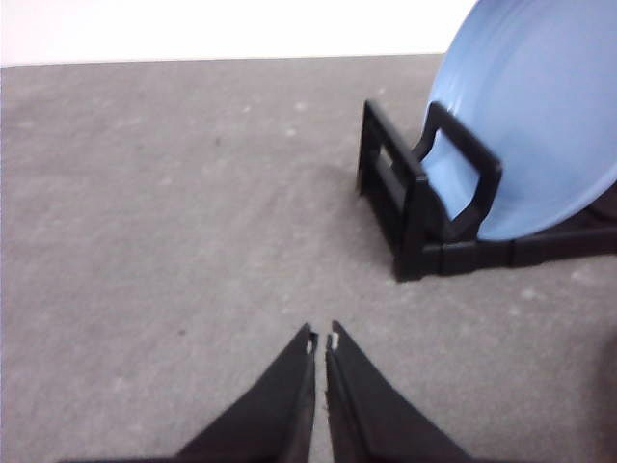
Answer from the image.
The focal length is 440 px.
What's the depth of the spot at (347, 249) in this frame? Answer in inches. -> About 12.6 in
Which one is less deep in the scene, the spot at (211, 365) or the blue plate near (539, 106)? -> The spot at (211, 365)
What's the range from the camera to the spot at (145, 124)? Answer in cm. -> About 48.8 cm
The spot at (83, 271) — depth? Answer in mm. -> About 298 mm
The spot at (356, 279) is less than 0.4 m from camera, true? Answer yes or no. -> Yes
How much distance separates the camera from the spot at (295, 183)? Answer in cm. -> About 39.3 cm
